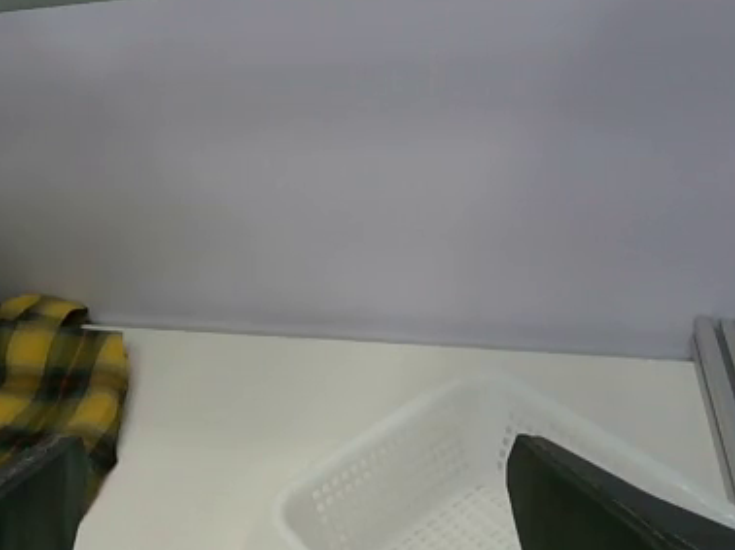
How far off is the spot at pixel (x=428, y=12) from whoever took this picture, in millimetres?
732 mm.

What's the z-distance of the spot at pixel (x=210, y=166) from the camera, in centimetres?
87.6 cm.

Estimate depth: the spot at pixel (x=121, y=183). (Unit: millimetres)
917 mm.

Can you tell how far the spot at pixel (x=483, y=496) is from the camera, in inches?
27.9 in.

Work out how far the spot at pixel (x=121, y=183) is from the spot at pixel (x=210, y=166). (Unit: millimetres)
127 mm.

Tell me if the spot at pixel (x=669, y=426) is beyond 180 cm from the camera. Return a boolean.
False

